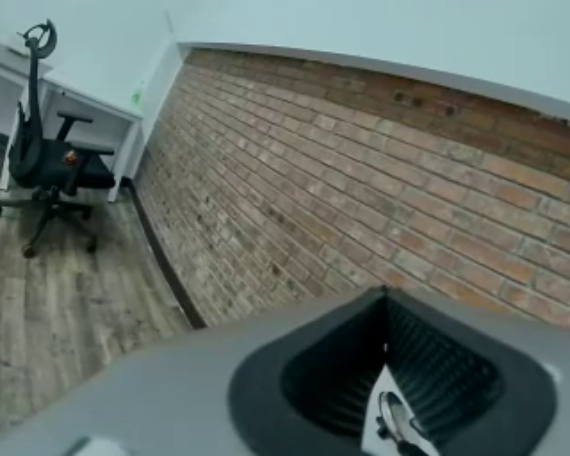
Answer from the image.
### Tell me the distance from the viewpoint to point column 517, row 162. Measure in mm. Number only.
482

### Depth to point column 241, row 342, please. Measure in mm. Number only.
82

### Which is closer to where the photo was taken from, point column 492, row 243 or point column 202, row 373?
point column 202, row 373

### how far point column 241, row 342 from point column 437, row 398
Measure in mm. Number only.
66

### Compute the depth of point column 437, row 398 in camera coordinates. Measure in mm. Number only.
79

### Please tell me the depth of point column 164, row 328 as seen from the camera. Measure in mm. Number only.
1379

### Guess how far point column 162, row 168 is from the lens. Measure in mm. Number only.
2023

